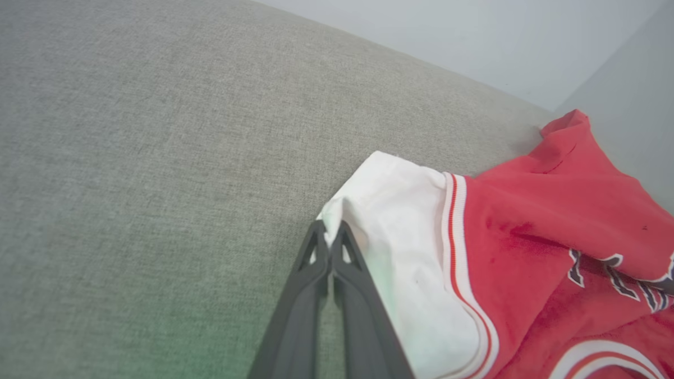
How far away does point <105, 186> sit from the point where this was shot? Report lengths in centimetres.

12.7 centimetres

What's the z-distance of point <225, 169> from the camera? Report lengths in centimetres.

15.1 centimetres

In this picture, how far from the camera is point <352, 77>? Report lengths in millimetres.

237 millimetres

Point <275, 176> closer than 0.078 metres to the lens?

no

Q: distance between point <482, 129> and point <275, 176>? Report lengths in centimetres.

19.6 centimetres

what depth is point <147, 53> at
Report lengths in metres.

0.185 metres

